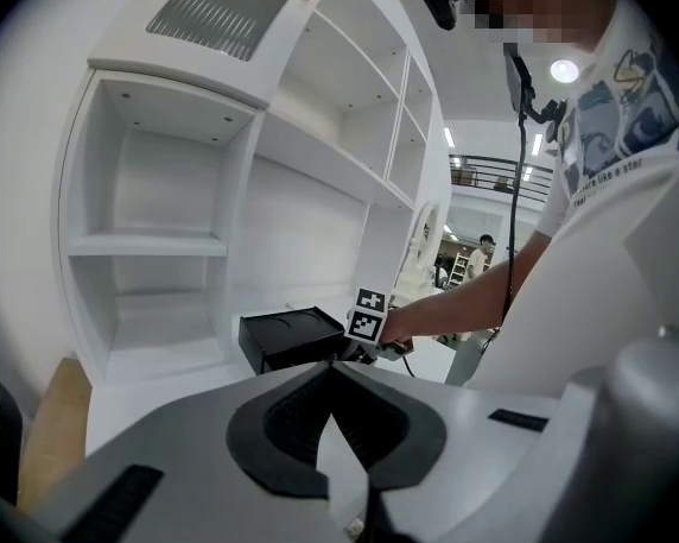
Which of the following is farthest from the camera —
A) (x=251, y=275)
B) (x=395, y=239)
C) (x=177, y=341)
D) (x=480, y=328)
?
(x=395, y=239)

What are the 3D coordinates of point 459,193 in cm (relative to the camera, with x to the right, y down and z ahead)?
(265.2, -172.5, 337.8)

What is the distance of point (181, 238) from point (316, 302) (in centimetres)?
56.8

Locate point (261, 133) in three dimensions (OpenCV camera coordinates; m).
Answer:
(-0.159, -0.290, 0.303)

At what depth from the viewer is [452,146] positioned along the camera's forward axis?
3457 mm

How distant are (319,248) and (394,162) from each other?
54.9 centimetres

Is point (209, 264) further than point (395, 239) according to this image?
No

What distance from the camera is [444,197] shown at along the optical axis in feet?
6.272

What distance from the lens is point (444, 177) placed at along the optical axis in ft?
5.667

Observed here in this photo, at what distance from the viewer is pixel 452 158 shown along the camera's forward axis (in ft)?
11.589

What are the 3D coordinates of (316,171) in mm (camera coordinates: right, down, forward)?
(-71, -317, 524)

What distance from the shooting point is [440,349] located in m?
0.610

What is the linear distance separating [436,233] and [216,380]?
2.136 m

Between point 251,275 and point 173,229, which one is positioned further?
point 251,275

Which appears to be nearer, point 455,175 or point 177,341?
point 177,341

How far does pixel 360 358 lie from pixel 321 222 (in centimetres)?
51.7

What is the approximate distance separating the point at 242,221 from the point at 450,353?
2.818 ft

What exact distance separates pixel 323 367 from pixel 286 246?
1.859 feet

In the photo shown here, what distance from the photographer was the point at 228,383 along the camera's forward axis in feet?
0.922

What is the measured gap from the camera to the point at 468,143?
10.534 ft

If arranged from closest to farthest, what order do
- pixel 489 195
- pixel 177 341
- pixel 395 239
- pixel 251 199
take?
1. pixel 177 341
2. pixel 251 199
3. pixel 395 239
4. pixel 489 195

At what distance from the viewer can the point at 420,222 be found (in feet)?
4.710

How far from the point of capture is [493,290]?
229mm
